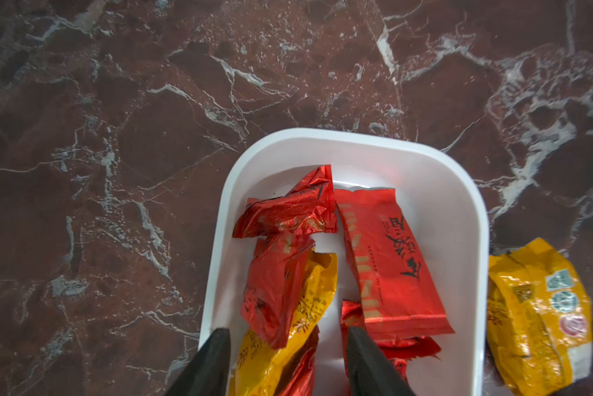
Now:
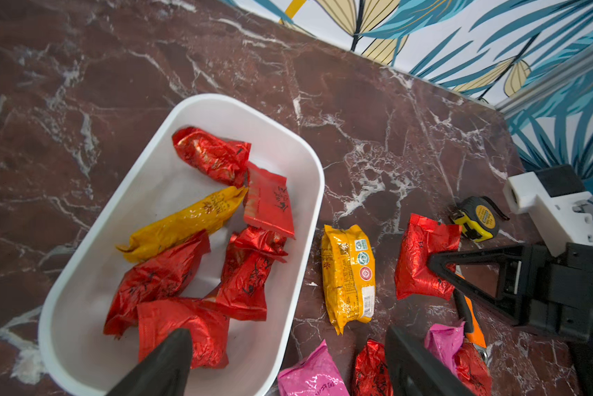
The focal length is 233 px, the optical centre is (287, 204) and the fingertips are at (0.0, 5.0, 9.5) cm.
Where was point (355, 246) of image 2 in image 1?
[547, 284]
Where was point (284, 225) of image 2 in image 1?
[427, 306]
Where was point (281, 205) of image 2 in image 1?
[412, 268]
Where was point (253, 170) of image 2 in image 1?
[345, 204]
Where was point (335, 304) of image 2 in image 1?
[519, 377]
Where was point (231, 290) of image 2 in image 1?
out of view
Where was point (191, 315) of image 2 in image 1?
out of view
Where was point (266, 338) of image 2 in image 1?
out of view
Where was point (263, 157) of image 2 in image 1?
[350, 169]
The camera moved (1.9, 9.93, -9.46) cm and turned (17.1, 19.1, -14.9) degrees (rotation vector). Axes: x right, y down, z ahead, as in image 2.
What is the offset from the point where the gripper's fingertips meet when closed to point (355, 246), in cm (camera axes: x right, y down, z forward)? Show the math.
In image 1: (547, 284)
Lens distortion: small
Corrected for the turn = (547, 284) rotated by (-17.1, -19.1, 14.9) degrees = (412, 392)
Parallax in y = 392 - 246 = 146 px
Pixels from centre = 392 - 204 = 188 px
Depth = (focal length * move down - pixels from centre * move ahead) / parallax = (233 * 9.93 - 188 * (-9.46)) / 146 = (2313.69 - (-1778.48)) / 146 = 4092.17 / 146 = 28.0 cm
Right of the camera ≈ 8.2 cm
Down from the camera ≈ 4.6 cm
From the fingertips = (right, down, depth) - fingertips = (8.2, 4.6, 28.0) - (0.0, 5.0, 9.5) = (8.2, -0.4, 18.5) cm
Between the fingers? no
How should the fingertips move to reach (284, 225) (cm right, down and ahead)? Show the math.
In image 1: (427, 306)
Lens distortion: small
Corrected for the turn = (427, 306) rotated by (-17.1, -19.1, 14.9) degrees = (313, 411)
Parallax in y = 411 - 225 = 186 px
Pixels from centre = 411 - 204 = 207 px
Depth = (focal length * move down - pixels from centre * move ahead) / parallax = (233 * 9.93 - 207 * (-9.46)) / 186 = (2313.69 - (-1958.22)) / 186 = 4271.91 / 186 = 23.0 cm
Right of the camera ≈ -0.3 cm
Down from the camera ≈ 1.9 cm
From the fingertips = (right, down, depth) - fingertips = (-0.3, 1.9, 23.0) - (0.0, 5.0, 9.5) = (-0.3, -3.1, 13.5) cm
Between the fingers? no
